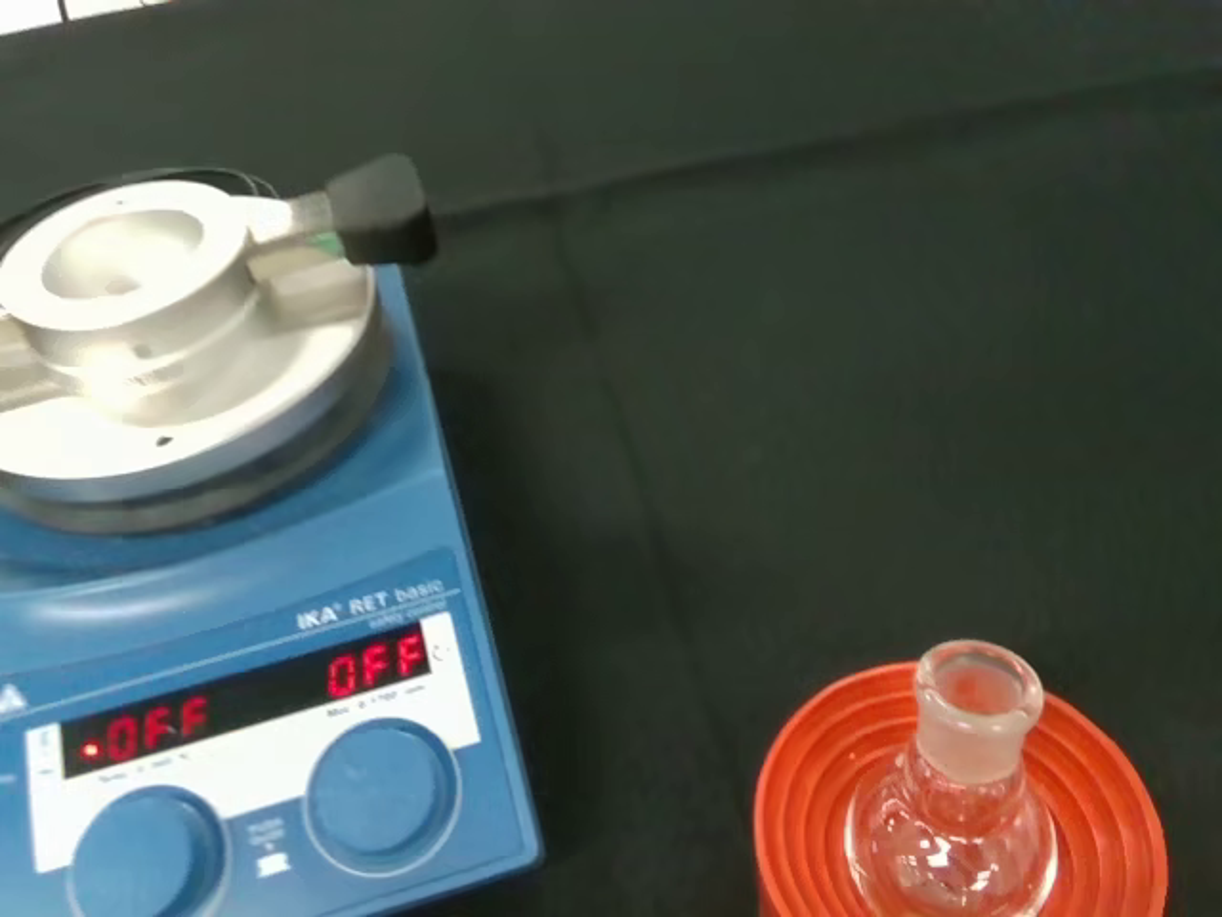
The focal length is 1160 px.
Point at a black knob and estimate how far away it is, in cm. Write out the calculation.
Location: (380, 207)
Endpoints: (336, 232), (426, 200)
Size in the image = √((426 − 336)² + (232 − 200)²) = 96 px
Actual size ≈ 3.0 cm
Distance from the camera = focal length × actual size ÷ size in the image = 1160 × 3.0 ÷ 96 = 36.2 cm
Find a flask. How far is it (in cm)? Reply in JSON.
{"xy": [957, 795], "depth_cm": 26.4}
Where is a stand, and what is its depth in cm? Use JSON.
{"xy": [1100, 814], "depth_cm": 28.8}
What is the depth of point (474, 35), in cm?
71.6
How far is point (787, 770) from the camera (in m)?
0.30
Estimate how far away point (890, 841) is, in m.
0.28
